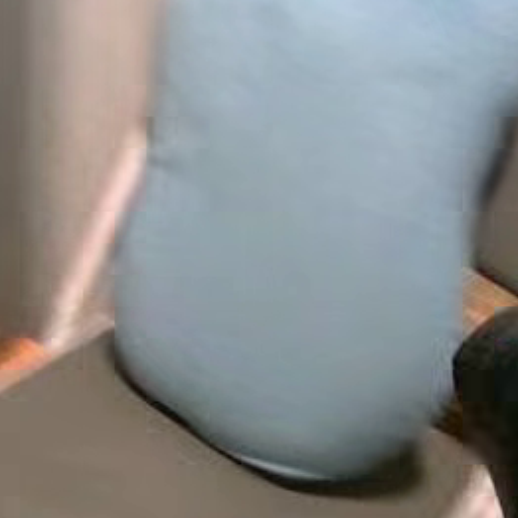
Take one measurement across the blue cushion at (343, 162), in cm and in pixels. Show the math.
Actual span ≈ 23.0 cm
Edges: (156, 111), (480, 200)
Span in the image = √((480 - 156)² + (200 - 111)²) = 336 px
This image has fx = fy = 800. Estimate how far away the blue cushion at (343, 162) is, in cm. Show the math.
Distance from the camera = focal length × actual span / span in the image = 800 × 23.0 / 336 = 54.8 cm
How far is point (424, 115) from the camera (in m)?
0.498
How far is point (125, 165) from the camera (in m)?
0.688
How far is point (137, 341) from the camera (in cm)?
59.2
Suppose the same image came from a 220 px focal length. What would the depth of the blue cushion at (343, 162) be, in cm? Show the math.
Distance from the camera = focal length × actual span / span in the image = 220 × 23.0 / 336 = 15.1 cm
